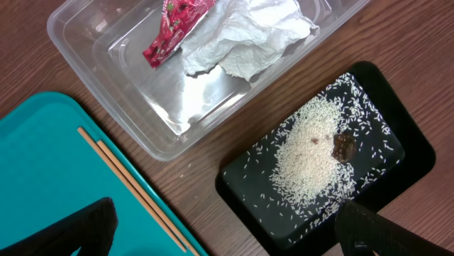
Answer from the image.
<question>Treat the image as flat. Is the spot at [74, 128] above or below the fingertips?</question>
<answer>Above.</answer>
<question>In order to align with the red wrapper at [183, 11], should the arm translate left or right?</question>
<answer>left</answer>
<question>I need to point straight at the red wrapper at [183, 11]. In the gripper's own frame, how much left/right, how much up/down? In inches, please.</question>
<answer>left 2.1, then up 3.3</answer>
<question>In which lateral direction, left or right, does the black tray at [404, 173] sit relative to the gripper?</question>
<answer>right</answer>
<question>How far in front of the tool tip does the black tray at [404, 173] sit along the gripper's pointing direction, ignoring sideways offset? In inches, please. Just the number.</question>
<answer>8.4</answer>
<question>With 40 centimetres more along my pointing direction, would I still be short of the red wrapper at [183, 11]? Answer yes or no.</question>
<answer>No.</answer>
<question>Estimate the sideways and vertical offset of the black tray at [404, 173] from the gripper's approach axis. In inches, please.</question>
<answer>right 10.7, then down 5.4</answer>
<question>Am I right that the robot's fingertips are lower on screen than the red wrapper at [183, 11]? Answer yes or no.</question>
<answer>Yes.</answer>
